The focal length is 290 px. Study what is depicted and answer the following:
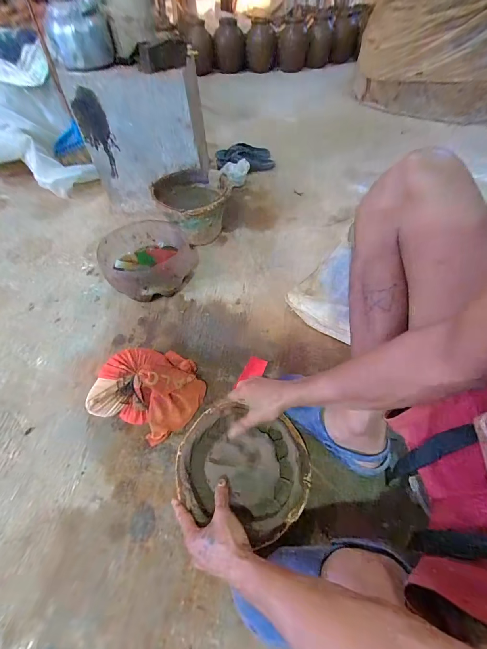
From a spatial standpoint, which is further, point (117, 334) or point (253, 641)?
point (117, 334)

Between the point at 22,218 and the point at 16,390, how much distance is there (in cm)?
82.1

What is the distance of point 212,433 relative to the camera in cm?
56.4

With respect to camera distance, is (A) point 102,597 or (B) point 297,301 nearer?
(A) point 102,597

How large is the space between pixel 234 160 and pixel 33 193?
0.864 metres

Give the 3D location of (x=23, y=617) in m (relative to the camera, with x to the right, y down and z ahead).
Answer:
(-0.331, 0.440, 0.433)

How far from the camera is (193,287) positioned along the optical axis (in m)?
0.846

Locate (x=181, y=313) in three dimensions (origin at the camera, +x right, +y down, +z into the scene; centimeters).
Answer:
(-17.3, -3.1, 79.9)

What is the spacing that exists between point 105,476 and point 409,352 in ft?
1.869

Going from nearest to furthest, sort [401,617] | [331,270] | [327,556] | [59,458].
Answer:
1. [401,617]
2. [327,556]
3. [59,458]
4. [331,270]

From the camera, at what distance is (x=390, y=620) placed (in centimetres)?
24.3

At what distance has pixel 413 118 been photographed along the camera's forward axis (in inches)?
61.03

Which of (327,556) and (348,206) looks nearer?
(327,556)

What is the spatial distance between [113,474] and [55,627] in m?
0.207

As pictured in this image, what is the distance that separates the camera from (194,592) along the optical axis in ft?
1.476

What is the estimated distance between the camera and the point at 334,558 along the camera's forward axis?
40.6 centimetres

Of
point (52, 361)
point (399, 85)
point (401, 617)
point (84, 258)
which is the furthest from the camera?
point (399, 85)

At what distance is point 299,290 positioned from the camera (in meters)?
0.818

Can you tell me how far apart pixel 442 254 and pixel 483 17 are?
1.692 m

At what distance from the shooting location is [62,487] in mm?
538

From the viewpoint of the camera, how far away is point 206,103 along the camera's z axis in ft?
6.047

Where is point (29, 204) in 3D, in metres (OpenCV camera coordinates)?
(-0.879, -0.494, 1.184)

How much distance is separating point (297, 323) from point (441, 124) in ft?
5.173
